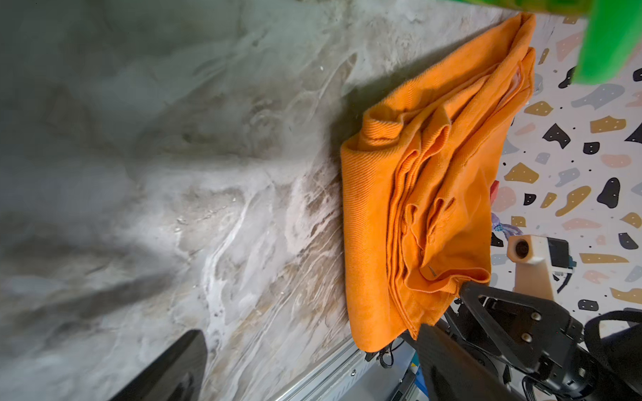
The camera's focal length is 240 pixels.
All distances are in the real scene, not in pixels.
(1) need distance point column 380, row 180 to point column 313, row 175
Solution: 4.4 cm
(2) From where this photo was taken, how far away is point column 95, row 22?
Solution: 6.2 cm
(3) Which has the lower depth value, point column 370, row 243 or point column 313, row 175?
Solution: point column 313, row 175
